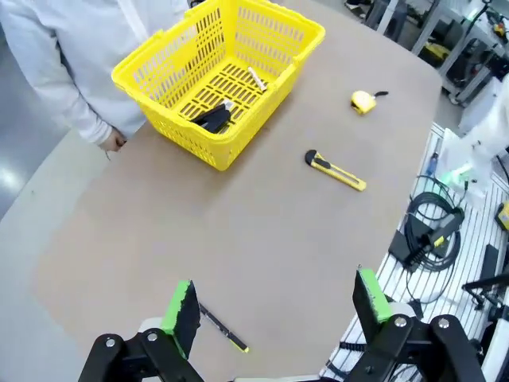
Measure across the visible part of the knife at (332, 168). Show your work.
Physical size ≈ 14.7 cm
Edges: (305, 154), (366, 186)
Apparent size = √((366 - 305)² + (186 - 154)²) = 69 px
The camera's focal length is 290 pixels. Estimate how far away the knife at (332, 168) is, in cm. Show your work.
Depth = focal length × physical size / apparent size = 290 × 14.7 / 69 = 61.8 cm
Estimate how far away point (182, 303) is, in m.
0.12
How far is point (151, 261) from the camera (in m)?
0.51
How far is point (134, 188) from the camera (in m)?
0.56
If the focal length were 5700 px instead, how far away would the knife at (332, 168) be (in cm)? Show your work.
Depth = focal length × physical size / apparent size = 5700 × 14.7 / 69 = 1214.3 cm
